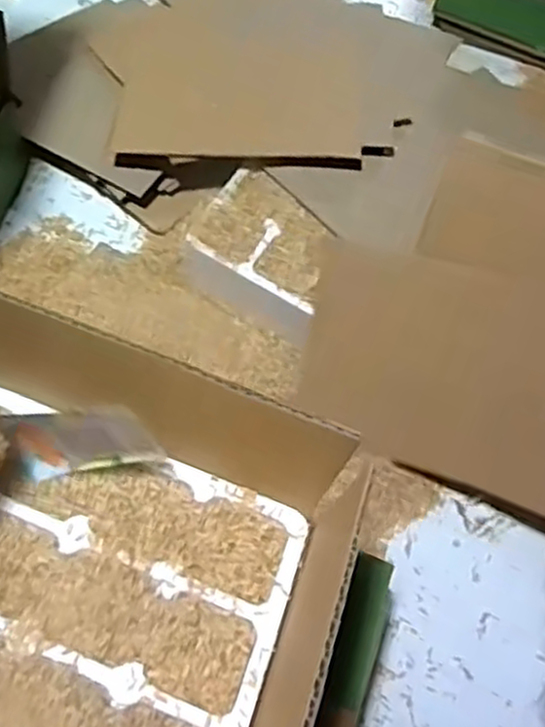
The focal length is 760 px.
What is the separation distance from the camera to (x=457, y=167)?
0.594m

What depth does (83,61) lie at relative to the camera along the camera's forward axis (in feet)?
2.622

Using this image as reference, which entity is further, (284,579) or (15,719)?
(284,579)

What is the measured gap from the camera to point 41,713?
373mm

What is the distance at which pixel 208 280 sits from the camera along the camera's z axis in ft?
2.462

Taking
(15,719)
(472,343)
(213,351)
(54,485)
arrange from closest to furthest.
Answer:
(15,719)
(54,485)
(472,343)
(213,351)

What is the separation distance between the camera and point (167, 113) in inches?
30.22

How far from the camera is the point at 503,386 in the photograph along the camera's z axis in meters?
0.622

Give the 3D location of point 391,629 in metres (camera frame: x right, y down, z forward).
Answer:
(0.093, 0.213, 0.649)

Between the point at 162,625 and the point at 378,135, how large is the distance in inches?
20.08

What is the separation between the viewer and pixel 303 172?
2.425 ft

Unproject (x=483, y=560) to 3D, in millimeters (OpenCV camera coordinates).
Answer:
(176, 166, 691)

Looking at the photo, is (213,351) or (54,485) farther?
(213,351)

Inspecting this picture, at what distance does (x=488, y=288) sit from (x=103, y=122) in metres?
0.412

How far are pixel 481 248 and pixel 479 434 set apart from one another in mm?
147

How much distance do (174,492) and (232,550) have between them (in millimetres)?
46

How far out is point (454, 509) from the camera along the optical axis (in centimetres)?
70.3

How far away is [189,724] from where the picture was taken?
0.387 meters

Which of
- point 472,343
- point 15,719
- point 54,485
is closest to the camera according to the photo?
point 15,719

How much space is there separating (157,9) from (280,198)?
0.345 meters

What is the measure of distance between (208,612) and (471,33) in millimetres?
814

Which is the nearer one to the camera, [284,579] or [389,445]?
[284,579]

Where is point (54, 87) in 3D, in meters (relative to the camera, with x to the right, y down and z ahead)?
(-0.236, -0.299, 0.787)
